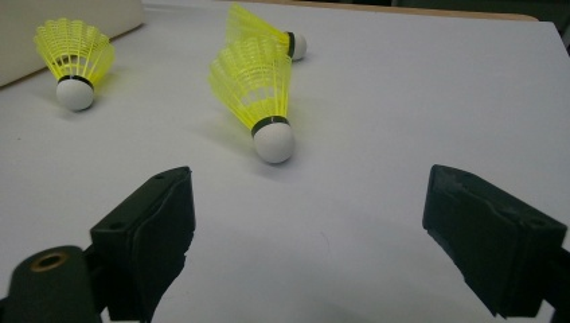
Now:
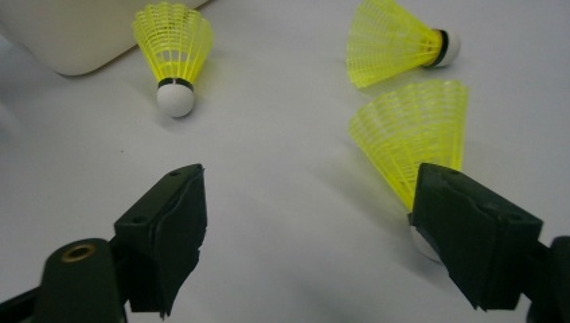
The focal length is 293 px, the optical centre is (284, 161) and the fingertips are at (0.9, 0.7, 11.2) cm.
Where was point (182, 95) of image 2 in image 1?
[81, 89]
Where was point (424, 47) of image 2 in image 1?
[276, 43]
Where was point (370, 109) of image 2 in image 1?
[216, 65]
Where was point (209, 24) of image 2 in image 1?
[107, 39]
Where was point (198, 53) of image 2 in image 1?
[97, 59]
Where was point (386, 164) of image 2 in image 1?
[235, 105]
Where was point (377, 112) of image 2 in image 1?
[220, 65]
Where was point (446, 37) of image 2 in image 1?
[293, 36]
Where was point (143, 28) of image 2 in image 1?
[43, 39]
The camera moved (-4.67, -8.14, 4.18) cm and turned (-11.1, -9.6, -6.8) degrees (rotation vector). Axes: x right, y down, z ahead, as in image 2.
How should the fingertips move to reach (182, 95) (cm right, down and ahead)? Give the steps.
Match in image 1: (81, 89)
Lens distortion: small
Without the rotation = (81, 89) rotated by (11.1, 9.6, 6.8) degrees = (148, 14)
Parallax in y = 14 - 95 = -81 px
Pixels from centre = 14 - 161 = -147 px
Depth = (focal length * move down - pixels from centre * move ahead) / parallax = (293 * (-8.14) - (-147) * 4.18) / (-81) = (-2385.02 - (-614.46)) / (-81) = -1770.56 / (-81) = 21.9 cm
Right of the camera = (x - centre x) * depth / focal length = (182 - 284) * 21.9 / 293 = -7.6 cm
Down from the camera = (y - centre y) * depth / focal length = (95 - 161) * 21.9 / 293 = -4.9 cm
Offset = (right, down, depth) - fingertips = (-7.6, -4.9, 21.9) - (0.9, 0.7, 11.2) = (-8.5, -5.6, 10.7) cm
Is that point where the fingertips would close? no
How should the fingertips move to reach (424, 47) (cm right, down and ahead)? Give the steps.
Match in image 1: (276, 43)
Lens distortion: small
Without the rotation = (276, 43) rotated by (11.1, 9.6, 6.8) degrees = (347, -29)
Parallax in x = 347 - 424 = -77 px
Pixels from centre = 347 - 284 = 63 px
Depth = (focal length * move right - pixels from centre * move ahead) / parallax = (293 * (-4.67) - 63 * 4.18) / (-77) = (-1368.31 - 263.34) / (-77) = -1631.65 / (-77) = 21.2 cm
Right of the camera = (x - centre x) * depth / focal length = (424 - 284) * 21.2 / 293 = 10.1 cm
Down from the camera = (y - centre y) * depth / focal length = (47 - 161) * 21.2 / 293 = -8.2 cm
Offset = (right, down, depth) - fingertips = (10.1, -8.2, 21.2) - (0.9, 0.7, 11.2) = (9.2, -8.9, 10.0) cm
Is that point where the fingertips would close? no
